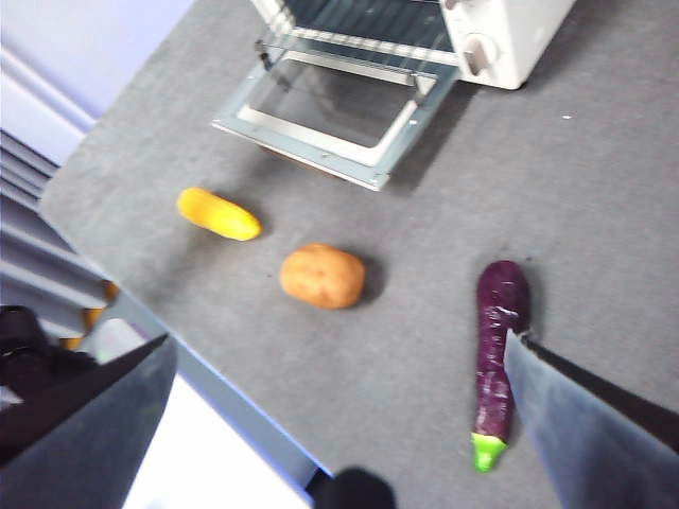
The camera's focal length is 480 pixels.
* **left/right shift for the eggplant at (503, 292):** Right by 12.9 centimeters.
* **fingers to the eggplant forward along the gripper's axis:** 24.1 centimeters.
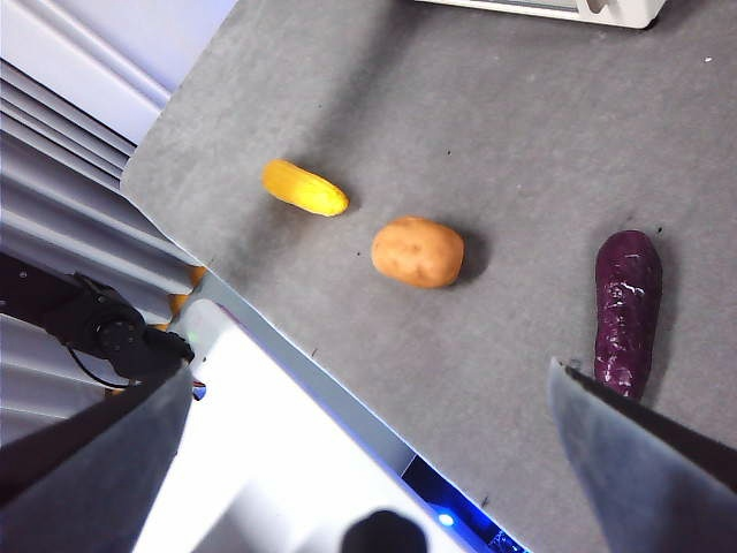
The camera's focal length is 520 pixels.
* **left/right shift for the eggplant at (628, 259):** Right by 18.0 centimeters.
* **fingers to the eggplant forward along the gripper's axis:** 23.6 centimeters.
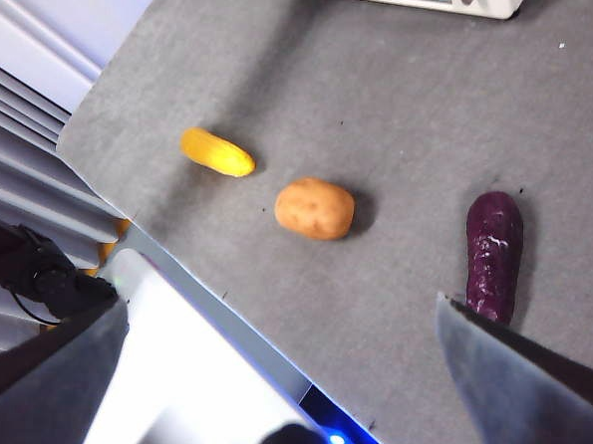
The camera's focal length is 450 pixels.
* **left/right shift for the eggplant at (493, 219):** Right by 17.2 centimeters.
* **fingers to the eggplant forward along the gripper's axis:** 23.4 centimeters.
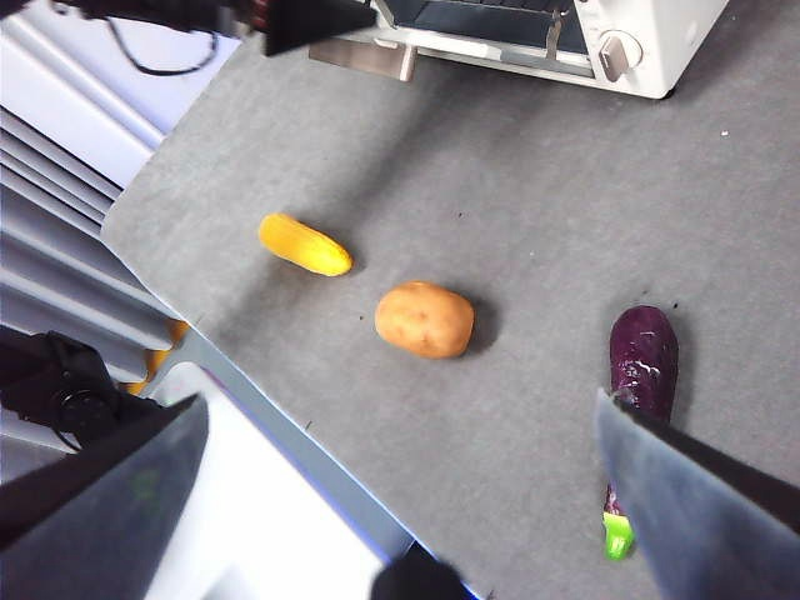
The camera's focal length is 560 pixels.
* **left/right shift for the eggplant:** Right by 15.9 centimeters.
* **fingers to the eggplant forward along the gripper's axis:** 23.0 centimeters.
